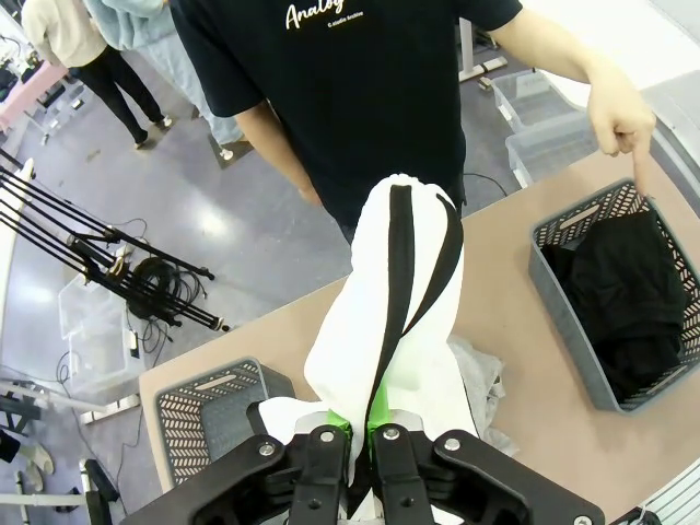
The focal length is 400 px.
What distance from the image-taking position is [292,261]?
6.023ft

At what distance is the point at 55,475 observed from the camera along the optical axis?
176.3 centimetres

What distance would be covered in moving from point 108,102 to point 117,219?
821 mm

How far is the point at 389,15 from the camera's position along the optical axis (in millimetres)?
448

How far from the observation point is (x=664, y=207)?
22.70 inches

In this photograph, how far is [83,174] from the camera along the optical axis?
274.1cm

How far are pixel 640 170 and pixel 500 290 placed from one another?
0.322m

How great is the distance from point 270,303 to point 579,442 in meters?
1.479

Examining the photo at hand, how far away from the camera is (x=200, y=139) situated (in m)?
2.413

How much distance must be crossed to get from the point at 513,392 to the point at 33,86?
3.988 m

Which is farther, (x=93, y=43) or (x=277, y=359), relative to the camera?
(x=93, y=43)

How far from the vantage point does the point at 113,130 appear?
287.5 centimetres

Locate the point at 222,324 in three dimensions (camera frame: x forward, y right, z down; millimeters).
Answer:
(1804, -599, 288)

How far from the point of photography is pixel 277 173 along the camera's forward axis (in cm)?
207.2

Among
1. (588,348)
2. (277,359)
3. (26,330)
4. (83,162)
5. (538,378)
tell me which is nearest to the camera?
(588,348)

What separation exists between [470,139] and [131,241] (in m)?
1.598

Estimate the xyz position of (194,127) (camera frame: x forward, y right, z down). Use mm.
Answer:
(2495, -1072, -949)

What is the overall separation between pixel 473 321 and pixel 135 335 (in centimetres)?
183.1

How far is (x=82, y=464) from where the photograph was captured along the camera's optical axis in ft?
5.478

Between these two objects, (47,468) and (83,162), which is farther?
(83,162)

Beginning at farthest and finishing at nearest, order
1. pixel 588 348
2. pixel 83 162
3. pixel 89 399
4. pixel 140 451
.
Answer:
pixel 83 162, pixel 89 399, pixel 140 451, pixel 588 348

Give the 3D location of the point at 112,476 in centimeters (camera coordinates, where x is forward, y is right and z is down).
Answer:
(165.3, -128.6, 115.7)

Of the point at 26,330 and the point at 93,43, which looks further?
the point at 26,330
